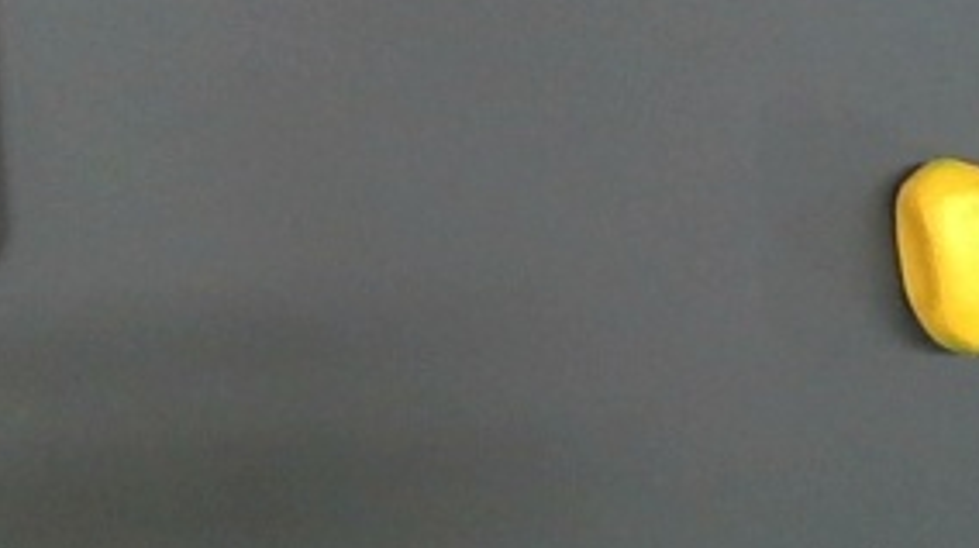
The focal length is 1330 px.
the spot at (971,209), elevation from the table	4.0 cm.
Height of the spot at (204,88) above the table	0.0 cm.
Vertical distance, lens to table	57.0 cm.
